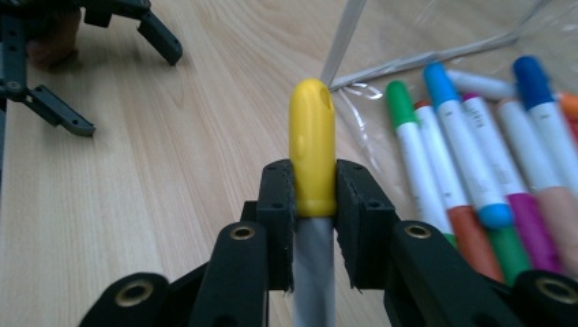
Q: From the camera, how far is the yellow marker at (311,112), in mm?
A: Approximately 105 mm
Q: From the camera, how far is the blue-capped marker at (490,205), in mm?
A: Approximately 159 mm
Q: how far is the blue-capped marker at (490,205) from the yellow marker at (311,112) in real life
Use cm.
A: Approximately 12.2 cm
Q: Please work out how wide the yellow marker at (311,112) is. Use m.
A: Approximately 0.016 m
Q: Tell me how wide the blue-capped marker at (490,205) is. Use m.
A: Approximately 0.016 m
